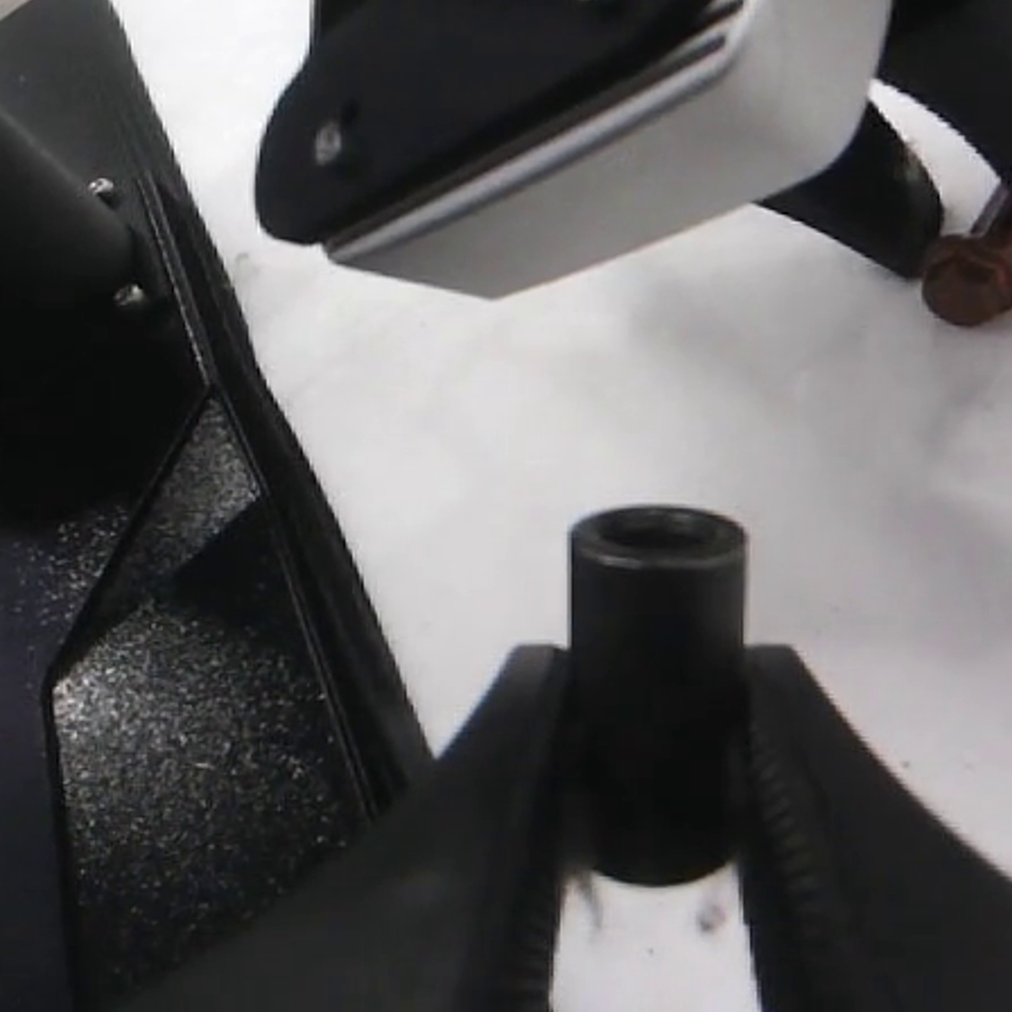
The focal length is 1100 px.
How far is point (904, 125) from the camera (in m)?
0.266
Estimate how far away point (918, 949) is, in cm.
6.6
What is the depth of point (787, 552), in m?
0.211
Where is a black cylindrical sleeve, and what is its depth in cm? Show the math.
Pixel: (658, 631)
Opposite edges: (655, 507), (655, 886)
Apparent size = 886 - 507 = 379 px
Actual size ~ 3.7 cm
Distance = focal length * actual size / apparent size = 1100 * 3.7 / 379 = 10.7 cm
